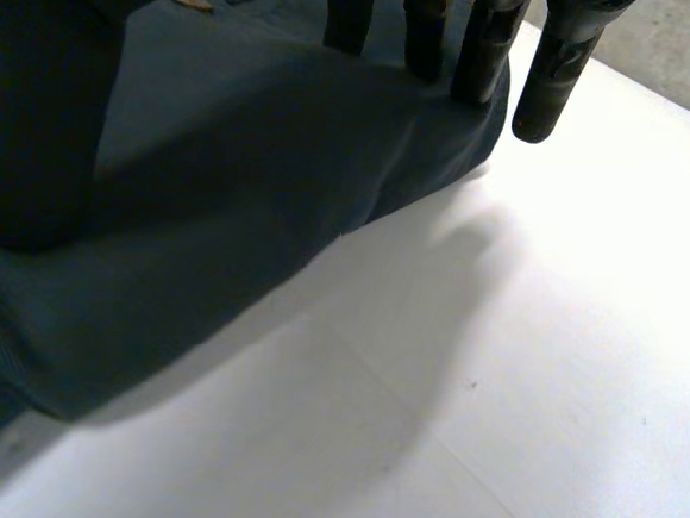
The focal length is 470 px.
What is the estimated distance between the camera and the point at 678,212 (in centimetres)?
28.0

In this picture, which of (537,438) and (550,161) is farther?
(550,161)

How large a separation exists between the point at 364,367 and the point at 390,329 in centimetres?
1.8

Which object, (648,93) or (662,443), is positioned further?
(648,93)

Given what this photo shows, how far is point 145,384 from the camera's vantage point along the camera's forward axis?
0.113 metres

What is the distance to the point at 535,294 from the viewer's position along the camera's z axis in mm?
180

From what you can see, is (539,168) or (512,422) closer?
(512,422)

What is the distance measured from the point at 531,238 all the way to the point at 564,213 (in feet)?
0.129

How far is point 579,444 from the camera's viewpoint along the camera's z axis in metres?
0.138

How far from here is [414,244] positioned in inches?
7.05

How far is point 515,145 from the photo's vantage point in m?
0.273

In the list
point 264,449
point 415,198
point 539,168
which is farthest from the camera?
point 539,168

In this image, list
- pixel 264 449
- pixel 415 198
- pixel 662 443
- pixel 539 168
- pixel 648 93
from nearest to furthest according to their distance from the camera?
pixel 264 449, pixel 662 443, pixel 415 198, pixel 539 168, pixel 648 93

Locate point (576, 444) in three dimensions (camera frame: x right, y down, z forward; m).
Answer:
(0.067, 0.054, 0.137)

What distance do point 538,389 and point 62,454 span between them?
5.08 inches

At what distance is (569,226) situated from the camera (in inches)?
8.88

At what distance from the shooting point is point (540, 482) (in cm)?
12.6

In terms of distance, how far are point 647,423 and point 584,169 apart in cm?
17.3

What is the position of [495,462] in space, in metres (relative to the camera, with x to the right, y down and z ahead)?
(0.040, 0.054, 0.126)

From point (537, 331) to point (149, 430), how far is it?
12.7cm

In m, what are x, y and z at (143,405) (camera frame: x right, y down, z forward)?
(-0.047, 0.034, 0.109)

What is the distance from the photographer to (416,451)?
121mm

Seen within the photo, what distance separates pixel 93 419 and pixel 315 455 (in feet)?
0.168
